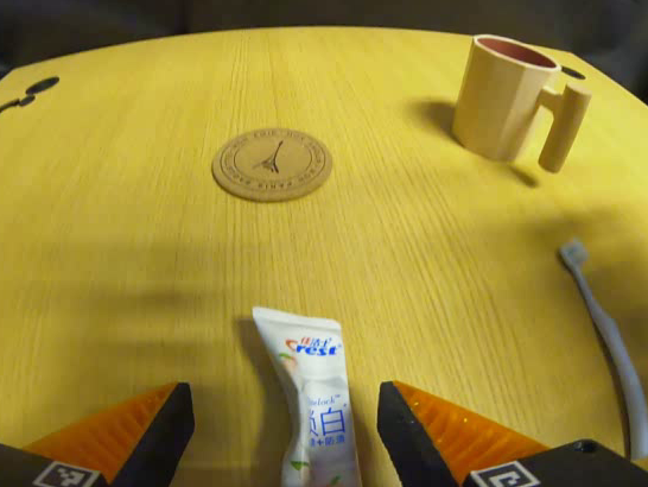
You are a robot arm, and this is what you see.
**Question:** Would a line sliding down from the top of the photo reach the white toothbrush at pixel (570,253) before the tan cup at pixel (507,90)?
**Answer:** No

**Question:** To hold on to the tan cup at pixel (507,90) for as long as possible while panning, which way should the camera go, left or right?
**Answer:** Right

